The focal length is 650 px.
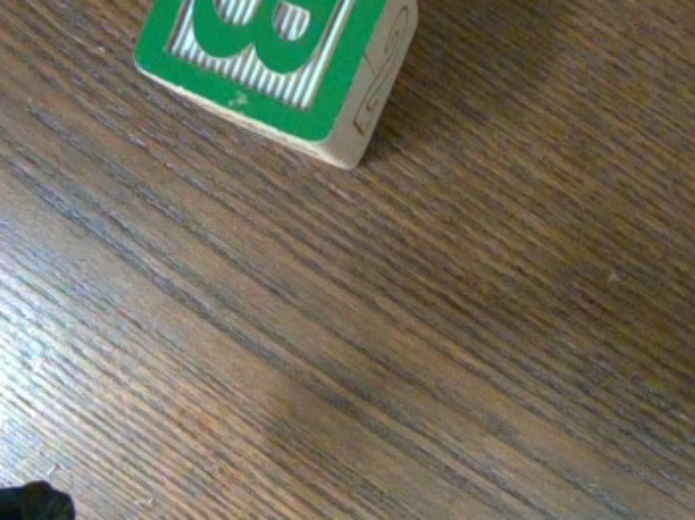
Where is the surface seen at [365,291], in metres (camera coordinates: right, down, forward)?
(0.003, 0.006, 0.118)

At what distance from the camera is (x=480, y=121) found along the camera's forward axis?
0.11 metres

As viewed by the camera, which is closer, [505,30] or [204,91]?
[204,91]

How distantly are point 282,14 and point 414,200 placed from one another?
1.63 inches

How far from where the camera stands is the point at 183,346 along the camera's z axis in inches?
4.90

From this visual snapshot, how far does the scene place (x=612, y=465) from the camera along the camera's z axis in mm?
112

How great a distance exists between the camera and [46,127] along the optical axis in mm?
128

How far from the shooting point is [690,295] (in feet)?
0.36

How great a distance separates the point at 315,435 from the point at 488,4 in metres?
0.08

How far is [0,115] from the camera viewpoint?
0.13m

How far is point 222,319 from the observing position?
0.12 meters

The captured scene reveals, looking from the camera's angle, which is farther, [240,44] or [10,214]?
[10,214]

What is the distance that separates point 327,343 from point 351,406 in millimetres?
13

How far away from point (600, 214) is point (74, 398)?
4.16 inches

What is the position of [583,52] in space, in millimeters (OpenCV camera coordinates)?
(41, -36, 111)

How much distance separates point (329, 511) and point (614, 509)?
53 millimetres

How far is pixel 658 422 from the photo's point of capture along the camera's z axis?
4.34 inches

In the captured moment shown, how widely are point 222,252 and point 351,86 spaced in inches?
1.88

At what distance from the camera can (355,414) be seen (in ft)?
0.39

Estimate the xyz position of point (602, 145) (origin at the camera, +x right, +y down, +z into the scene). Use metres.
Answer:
(0.045, -0.020, 0.111)

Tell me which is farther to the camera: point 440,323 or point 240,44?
point 440,323
